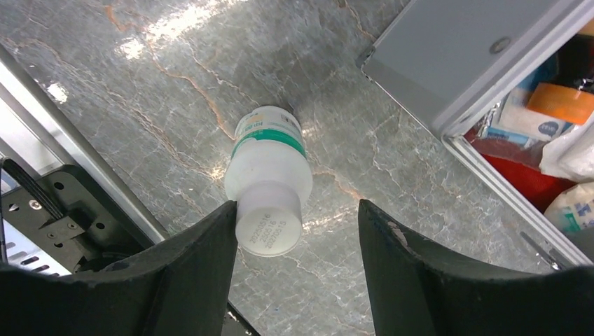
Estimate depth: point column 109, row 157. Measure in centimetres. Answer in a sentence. The camera is 21.2 cm from point column 109, row 157.
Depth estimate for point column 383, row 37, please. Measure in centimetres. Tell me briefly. 17.7 cm or so.
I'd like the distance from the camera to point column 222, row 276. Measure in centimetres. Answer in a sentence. It's roughly 11.6 cm from the lens.
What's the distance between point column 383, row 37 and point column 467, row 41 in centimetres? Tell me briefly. Roughly 8.2 cm in a straight line.
